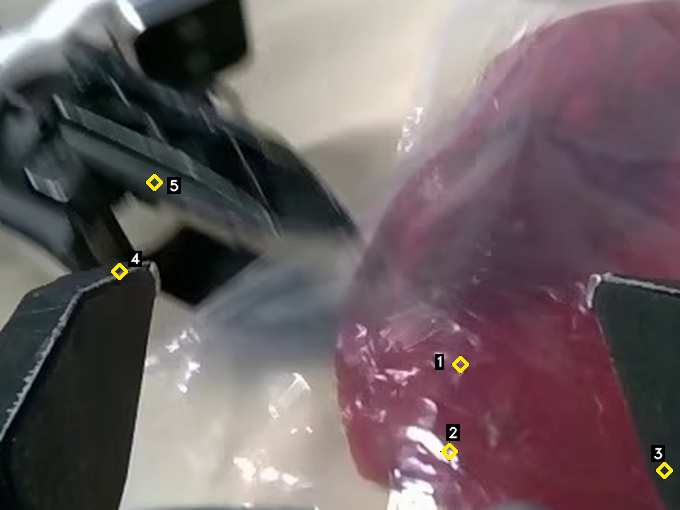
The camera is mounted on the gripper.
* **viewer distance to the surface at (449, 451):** 6 inches.
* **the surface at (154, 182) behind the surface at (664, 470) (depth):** 3 inches.
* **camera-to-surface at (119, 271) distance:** 4 inches.
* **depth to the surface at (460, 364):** 6 inches.
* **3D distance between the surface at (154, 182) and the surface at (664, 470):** 5 inches.
